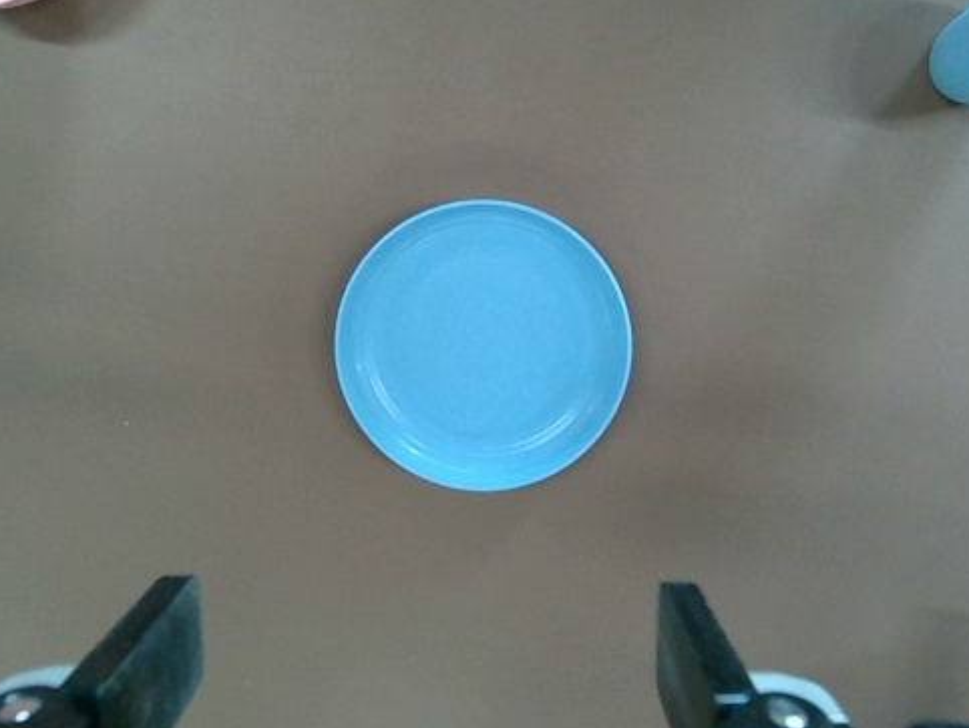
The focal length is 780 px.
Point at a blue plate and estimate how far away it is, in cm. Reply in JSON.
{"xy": [485, 322], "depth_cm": 53.7}
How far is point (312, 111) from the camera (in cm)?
51.9
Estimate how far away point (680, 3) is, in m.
0.502
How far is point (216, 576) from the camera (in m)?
0.578
